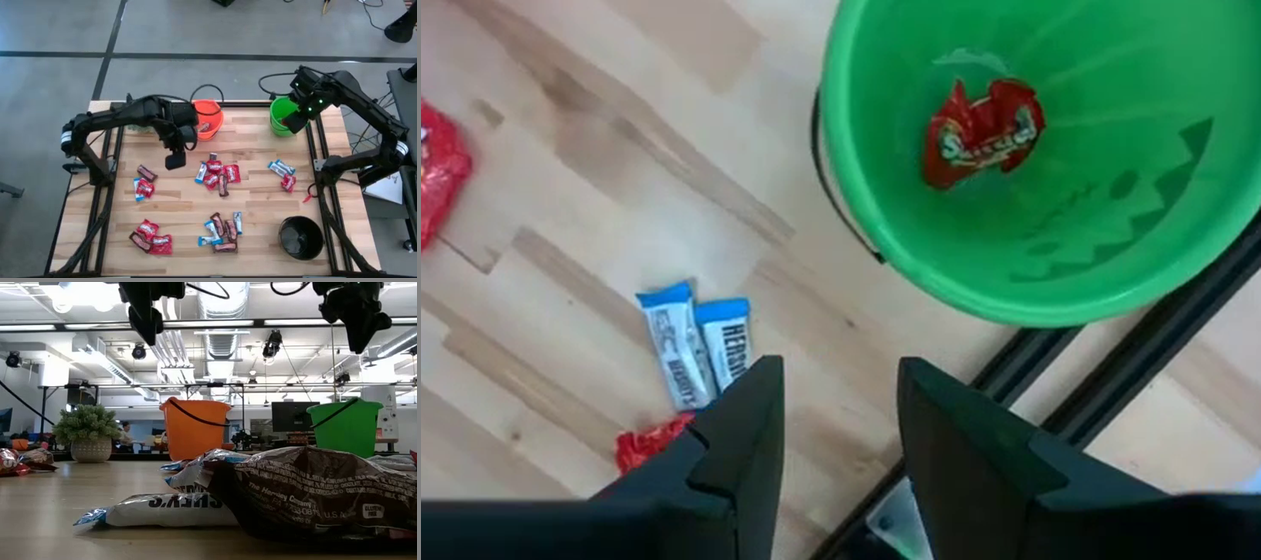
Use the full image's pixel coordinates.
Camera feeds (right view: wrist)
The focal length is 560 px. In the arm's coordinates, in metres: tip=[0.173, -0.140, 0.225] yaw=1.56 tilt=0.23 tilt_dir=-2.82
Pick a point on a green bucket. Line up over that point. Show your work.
Green bucket: pixel (1061, 145)
Going straight down, the gripper lands at: (849, 269)
Gap right in the image ≈ 0.119 m
Gap up in the image ≈ 0.073 m
Image right, in the arm's axes = (cos(yaw), sin(yaw)) = (cos(1.56), sin(1.56)) = (0.011, 1.000)
Image up, in the arm's axes = (-sin(yaw), cos(yaw)) = (-1.000, 0.011)
Move = gap right × image right + gap up × image up = 0.119 × (0.011, 1.000) + 0.073 × (-1.000, 0.011) = (-0.072, 0.120) m
New position = tip + move = (0.173, -0.140) + (-0.072, 0.120) = (0.101, -0.020) m
Distance to move = √((-0.072)² + 0.120²) = 0.140 m
Lined up before the move (within 0.02 m)? 0.140 ≥ 0.02, so no
